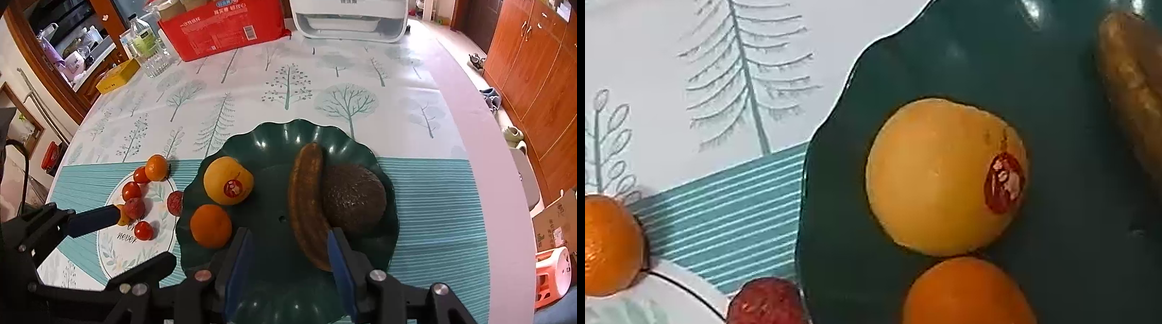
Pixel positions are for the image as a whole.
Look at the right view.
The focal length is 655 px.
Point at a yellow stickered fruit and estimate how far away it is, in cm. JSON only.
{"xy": [945, 177], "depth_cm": 20.6}
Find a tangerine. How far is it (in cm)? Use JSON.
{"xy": [600, 246], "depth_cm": 22.7}
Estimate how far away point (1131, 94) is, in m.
0.231
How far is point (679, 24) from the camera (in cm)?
30.6
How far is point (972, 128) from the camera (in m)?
0.210
